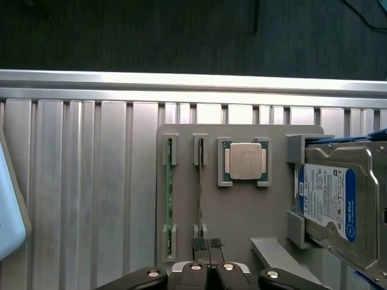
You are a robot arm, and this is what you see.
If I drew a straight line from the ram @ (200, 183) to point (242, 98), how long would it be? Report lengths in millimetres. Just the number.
121
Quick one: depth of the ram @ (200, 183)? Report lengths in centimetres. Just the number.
30.7
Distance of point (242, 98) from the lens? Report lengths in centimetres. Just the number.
32.4
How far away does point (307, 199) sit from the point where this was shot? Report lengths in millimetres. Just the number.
273
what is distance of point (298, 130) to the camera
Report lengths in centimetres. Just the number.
31.7
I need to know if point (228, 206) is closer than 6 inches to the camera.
no
